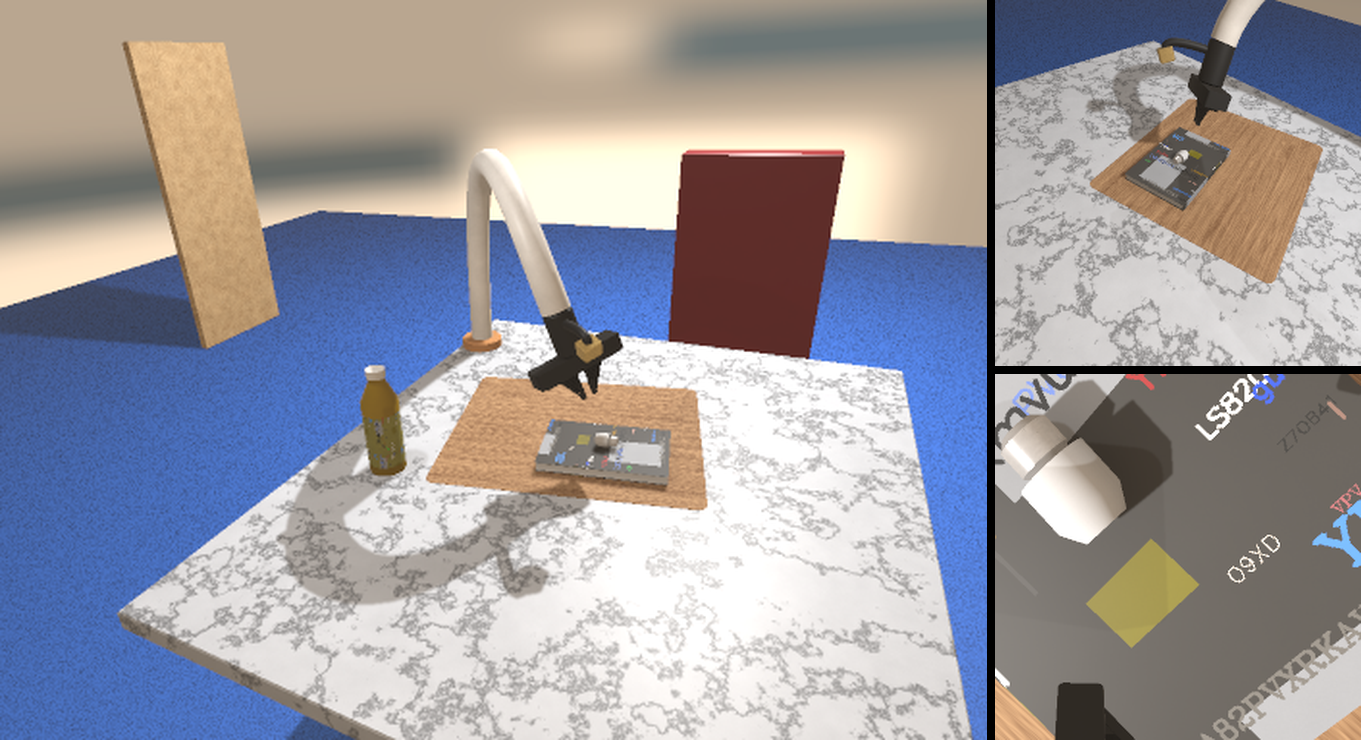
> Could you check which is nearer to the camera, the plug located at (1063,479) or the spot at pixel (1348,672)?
the plug located at (1063,479)
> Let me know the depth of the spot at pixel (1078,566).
19.8 cm
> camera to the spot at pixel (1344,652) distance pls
19.4 cm
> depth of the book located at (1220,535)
19.0 cm
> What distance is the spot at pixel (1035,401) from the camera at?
18.7 cm
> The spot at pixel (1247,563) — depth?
19.1 cm
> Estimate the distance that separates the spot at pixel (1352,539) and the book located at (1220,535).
3.5 cm
